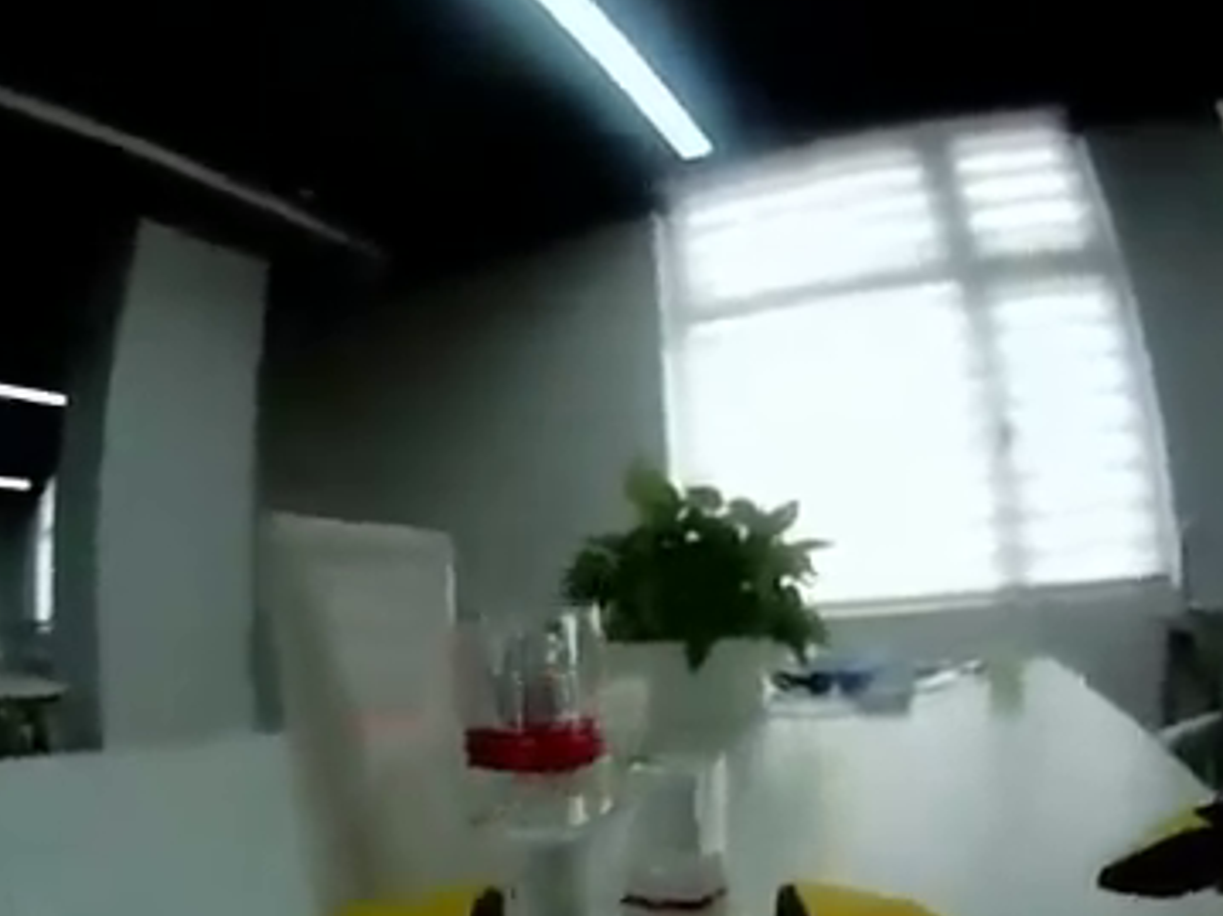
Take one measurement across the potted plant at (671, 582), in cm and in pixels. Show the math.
True size ≈ 28.3 cm
Endpoints: (612, 532), (767, 665)
Size in the image = √((767 - 612)² + (665 - 532)²) = 204 px
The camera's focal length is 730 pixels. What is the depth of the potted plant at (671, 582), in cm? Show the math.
Depth = focal length × true size / size in the image = 730 × 28.3 / 204 = 101.3 cm
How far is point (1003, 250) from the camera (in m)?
2.150
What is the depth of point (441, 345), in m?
3.028
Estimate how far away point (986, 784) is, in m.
0.549
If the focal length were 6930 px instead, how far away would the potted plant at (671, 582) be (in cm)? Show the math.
Depth = focal length × true size / size in the image = 6930 × 28.3 / 204 = 961.4 cm
